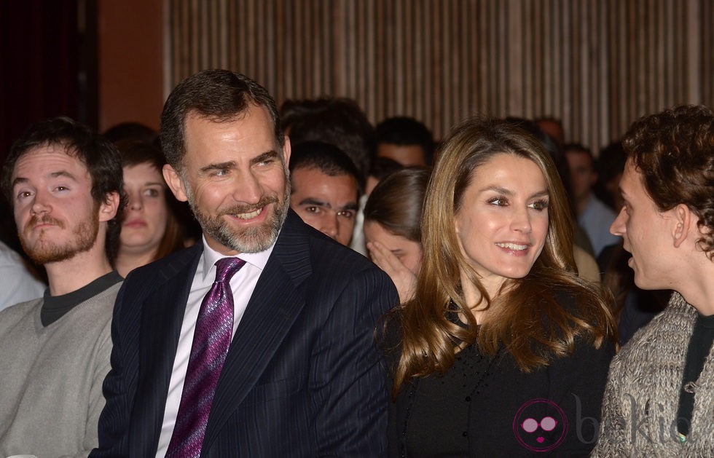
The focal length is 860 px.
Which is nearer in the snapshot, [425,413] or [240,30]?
[425,413]

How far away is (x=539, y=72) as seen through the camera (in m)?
6.85

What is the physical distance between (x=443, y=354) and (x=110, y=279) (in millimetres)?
1137

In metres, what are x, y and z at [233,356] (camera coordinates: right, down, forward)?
(-0.30, 0.31, 2.09)

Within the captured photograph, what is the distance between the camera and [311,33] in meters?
7.01

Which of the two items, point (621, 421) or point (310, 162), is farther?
point (310, 162)

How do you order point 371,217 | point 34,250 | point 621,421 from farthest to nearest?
point 371,217 > point 34,250 > point 621,421

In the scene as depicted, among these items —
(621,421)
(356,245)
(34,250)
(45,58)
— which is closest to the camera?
(621,421)

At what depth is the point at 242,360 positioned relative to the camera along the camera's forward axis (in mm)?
2074

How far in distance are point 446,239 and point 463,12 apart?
495 centimetres

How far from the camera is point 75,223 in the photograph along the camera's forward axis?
8.77 feet

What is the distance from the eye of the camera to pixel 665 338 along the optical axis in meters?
2.08

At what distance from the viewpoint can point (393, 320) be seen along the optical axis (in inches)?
89.1

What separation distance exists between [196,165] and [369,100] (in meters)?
4.80

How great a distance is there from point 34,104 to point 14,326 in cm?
429

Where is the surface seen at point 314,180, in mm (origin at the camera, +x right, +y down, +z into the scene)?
(-169, -193, 3387)

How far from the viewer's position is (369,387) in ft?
6.89

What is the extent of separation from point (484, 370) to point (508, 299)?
0.65ft

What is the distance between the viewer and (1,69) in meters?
6.46

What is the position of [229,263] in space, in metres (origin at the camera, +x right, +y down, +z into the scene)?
(-0.34, 0.09, 2.27)

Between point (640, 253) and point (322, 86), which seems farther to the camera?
point (322, 86)

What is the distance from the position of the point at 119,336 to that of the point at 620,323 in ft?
5.59

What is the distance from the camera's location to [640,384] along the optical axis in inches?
80.0
